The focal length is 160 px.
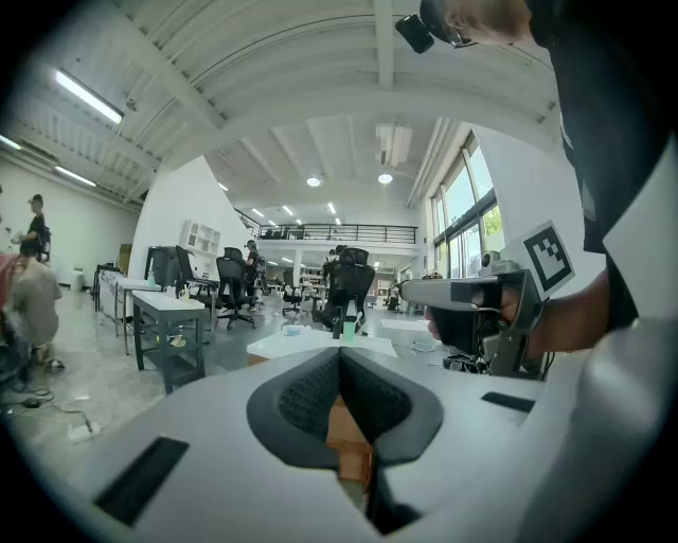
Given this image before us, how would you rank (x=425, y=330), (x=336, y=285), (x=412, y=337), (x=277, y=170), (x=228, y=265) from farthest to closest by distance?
(x=277, y=170), (x=425, y=330), (x=412, y=337), (x=228, y=265), (x=336, y=285)

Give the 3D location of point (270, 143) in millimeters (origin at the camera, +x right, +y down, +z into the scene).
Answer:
(-2583, -4847, 4938)

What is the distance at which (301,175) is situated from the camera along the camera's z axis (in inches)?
271.91

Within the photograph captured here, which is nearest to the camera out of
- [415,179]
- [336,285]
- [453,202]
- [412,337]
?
[336,285]

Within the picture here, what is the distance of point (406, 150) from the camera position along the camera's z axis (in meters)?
4.494

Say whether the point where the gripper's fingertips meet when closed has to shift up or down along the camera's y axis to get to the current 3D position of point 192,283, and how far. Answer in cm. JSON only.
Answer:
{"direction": "down", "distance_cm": 8.0}

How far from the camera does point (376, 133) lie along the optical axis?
162.80 inches

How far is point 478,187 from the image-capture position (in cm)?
294.2

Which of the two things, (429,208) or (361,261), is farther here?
(429,208)

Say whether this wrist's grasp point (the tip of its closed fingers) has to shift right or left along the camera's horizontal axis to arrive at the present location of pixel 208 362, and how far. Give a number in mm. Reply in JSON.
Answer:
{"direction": "left", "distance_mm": 1224}

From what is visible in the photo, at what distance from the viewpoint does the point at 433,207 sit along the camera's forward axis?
6028 mm

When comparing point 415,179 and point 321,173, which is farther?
point 321,173

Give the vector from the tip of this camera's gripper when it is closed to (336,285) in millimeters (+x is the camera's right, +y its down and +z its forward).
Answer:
(-27, 106, 1506)

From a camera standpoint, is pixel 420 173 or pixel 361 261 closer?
pixel 361 261

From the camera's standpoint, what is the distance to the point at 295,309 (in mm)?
3874

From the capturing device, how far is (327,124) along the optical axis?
4.201m

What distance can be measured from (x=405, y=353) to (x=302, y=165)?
758.4 cm

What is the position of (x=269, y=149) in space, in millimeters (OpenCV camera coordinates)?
(-2718, -4811, 5190)

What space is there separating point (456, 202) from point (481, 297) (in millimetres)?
5807

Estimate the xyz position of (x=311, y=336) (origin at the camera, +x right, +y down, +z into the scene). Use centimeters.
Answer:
(-15.4, 39.3, 89.7)

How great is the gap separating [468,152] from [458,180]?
0.974m

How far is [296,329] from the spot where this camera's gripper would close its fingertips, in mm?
869

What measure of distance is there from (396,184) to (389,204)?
1.119 metres

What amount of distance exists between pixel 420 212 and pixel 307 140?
564.3cm

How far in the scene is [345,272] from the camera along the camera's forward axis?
5.323ft

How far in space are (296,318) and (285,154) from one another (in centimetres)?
631.3

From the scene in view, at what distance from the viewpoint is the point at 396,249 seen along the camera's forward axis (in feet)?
22.933
